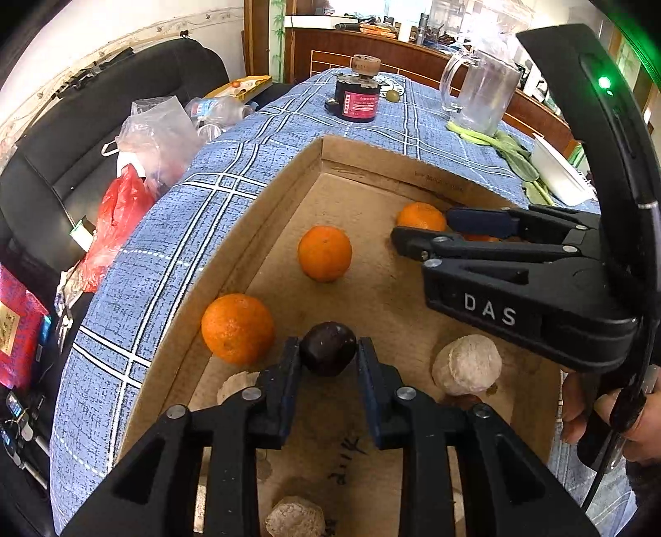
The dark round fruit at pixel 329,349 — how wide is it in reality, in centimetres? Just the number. 2.8
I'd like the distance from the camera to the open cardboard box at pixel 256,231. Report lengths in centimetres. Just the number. 14.5
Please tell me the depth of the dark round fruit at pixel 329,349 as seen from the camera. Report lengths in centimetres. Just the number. 11.2
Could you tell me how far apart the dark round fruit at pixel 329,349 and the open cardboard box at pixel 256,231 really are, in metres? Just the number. 0.081
